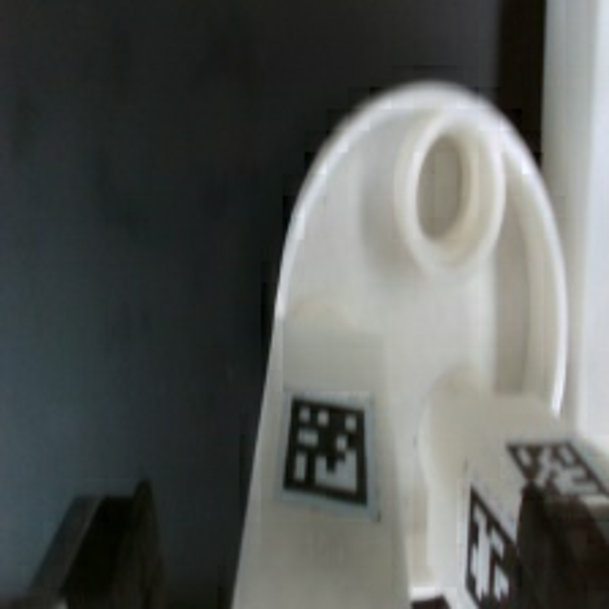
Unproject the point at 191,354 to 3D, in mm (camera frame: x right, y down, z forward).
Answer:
(-49, 13, 178)

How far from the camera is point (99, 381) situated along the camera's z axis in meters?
0.18

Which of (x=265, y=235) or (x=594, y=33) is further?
(x=265, y=235)

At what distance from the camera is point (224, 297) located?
175 mm

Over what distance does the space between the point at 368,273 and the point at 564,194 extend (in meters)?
0.07

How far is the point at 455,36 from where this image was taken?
0.16m

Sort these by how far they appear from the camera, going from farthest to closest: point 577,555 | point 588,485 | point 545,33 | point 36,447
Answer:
1. point 36,447
2. point 545,33
3. point 588,485
4. point 577,555

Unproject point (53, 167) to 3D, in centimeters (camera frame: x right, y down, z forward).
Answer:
(-9.9, -2.9, 16.7)

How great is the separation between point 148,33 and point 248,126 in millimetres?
41

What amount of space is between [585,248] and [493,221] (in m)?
0.03

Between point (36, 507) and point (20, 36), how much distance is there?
0.11 m

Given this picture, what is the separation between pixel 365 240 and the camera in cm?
16.6

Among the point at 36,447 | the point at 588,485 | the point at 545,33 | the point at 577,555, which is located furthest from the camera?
the point at 36,447

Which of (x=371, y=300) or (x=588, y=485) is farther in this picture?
(x=371, y=300)

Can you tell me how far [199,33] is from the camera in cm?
16.1

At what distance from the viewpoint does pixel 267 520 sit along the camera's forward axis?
9.7cm

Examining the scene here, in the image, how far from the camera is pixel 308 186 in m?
0.16

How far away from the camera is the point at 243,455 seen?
0.18m

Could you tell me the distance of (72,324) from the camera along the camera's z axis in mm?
175

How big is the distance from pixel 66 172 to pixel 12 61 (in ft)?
0.10

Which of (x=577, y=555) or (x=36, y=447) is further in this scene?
(x=36, y=447)

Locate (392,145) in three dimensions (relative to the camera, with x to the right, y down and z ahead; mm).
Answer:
(31, -32, 156)

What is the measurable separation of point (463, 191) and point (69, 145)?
0.15 m
